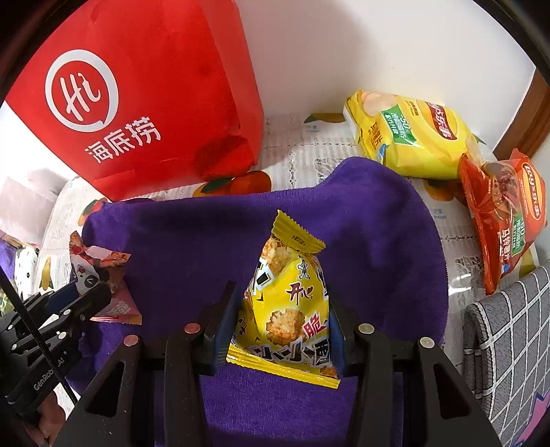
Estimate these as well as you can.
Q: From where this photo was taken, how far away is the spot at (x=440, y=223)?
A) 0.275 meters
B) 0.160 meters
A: B) 0.160 meters
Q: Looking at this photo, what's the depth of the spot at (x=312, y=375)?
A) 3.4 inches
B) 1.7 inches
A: A) 3.4 inches
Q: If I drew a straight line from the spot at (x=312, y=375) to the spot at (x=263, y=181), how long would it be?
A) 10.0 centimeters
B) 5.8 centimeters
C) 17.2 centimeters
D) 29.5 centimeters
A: C) 17.2 centimeters
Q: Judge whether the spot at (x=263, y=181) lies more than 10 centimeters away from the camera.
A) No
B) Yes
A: B) Yes
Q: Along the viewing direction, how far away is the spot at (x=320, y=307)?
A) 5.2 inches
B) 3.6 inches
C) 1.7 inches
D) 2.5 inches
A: B) 3.6 inches
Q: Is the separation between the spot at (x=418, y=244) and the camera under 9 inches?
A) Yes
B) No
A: A) Yes
